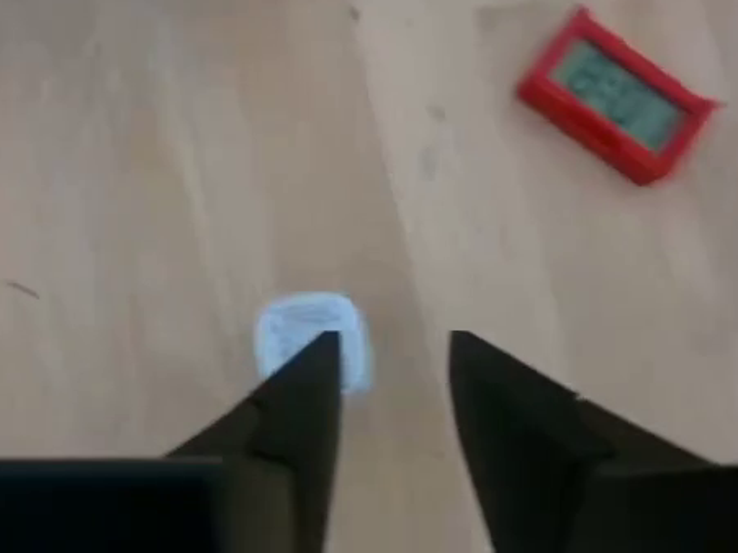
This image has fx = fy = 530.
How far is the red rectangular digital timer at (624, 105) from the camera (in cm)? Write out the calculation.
Physical size ≈ 6.1 cm
Opposite edges: (547, 49), (687, 151)
Apparent size = sqrt((687 - 547)^2 + (151 - 49)^2) = 173 px
Depth = focal length * physical size / apparent size = 530 * 6.1 / 173 = 18.7 cm
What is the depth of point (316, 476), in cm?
7.1
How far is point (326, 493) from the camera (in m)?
0.082
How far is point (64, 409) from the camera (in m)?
0.173
